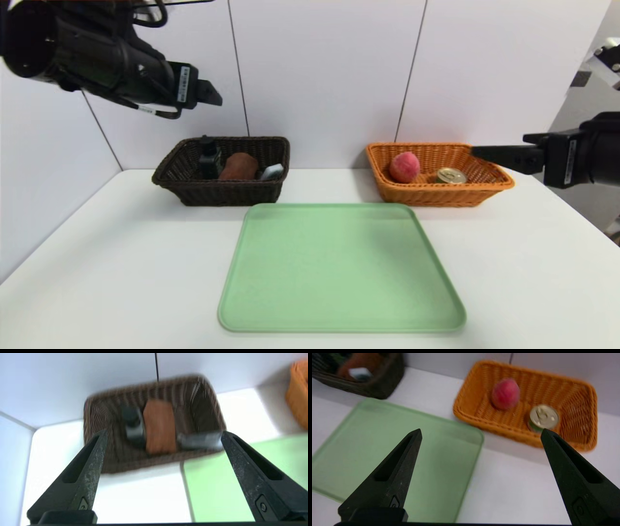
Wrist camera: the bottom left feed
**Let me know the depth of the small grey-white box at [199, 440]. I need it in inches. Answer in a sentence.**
The distance from the camera to the small grey-white box at [199, 440] is 13.6 inches.

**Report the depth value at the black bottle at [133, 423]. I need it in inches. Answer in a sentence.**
The black bottle at [133, 423] is at a depth of 12.0 inches.

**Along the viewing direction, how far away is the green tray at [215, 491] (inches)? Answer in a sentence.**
In this image, the depth of the green tray at [215, 491] is roughly 14.6 inches.

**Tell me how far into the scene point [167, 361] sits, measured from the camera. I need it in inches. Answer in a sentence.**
In this image, the depth of point [167, 361] is roughly 12.9 inches.

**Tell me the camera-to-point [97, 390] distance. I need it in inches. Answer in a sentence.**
In camera coordinates, point [97, 390] has a depth of 14.9 inches.

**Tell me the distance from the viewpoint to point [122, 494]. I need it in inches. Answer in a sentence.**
The distance from the camera to point [122, 494] is 15.5 inches.

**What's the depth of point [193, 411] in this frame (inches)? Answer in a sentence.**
The camera sees point [193, 411] at a depth of 17.0 inches.

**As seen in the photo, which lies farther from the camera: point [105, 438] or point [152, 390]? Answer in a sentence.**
Comparing point [152, 390] and point [105, 438], the more distant object is point [152, 390].

